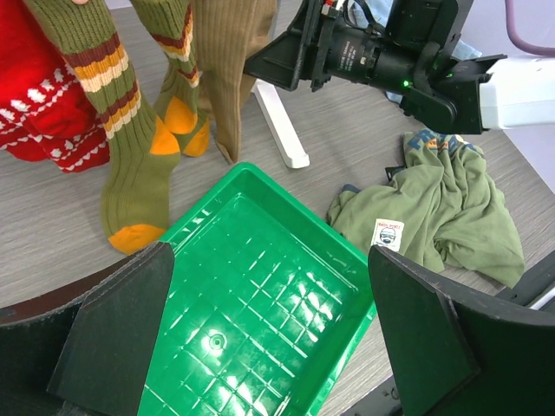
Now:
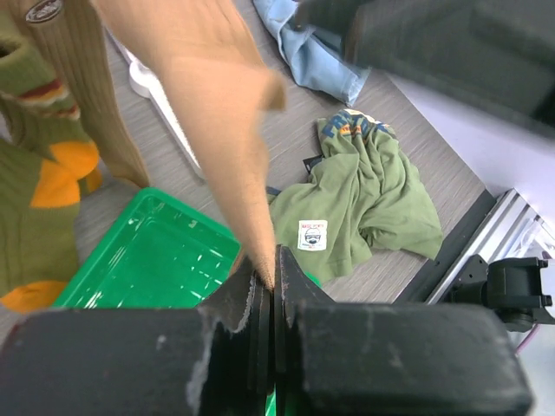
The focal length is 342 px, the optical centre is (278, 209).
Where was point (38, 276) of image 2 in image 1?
[144, 221]
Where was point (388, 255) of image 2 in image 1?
[461, 274]
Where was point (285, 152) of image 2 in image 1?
[369, 157]
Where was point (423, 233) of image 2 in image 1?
[503, 257]
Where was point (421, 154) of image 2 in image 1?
[509, 183]
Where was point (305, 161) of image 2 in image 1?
[387, 169]
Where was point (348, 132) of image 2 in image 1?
[435, 146]
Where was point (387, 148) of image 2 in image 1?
[474, 165]
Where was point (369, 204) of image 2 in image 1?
[449, 217]
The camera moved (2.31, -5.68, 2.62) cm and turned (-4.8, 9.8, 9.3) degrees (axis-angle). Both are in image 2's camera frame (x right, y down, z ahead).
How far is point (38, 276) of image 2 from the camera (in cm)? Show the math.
Same point in image 1: (144, 221)
Lens distortion: small
Corrected for the turn = (144, 221) rotated by (4.8, -9.8, -9.3) degrees = (73, 221)
Disparity in y = 221 - 276 = -55 px
Pixels from centre = 221 - 209 = 12 px
Depth = (focal length * move down - pixels from centre * move ahead) / disparity = (342 * (-5.68) - 12 * 2.62) / (-55) = (-1942.56 - 31.44) / (-55) = -1974 / (-55) = 35.9 cm
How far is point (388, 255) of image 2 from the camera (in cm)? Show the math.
Same point in image 1: (461, 274)
Lens distortion: small
Corrected for the turn = (461, 274) rotated by (4.8, -9.8, -9.3) degrees = (395, 218)
Disparity in y = 218 - 255 = -37 px
Pixels from centre = 218 - 209 = 9 px
Depth = (focal length * move down - pixels from centre * move ahead) / disparity = (342 * (-5.68) - 9 * 2.62) / (-37) = (-1942.56 - 23.58) / (-37) = -1966.14 / (-37) = 53.1 cm
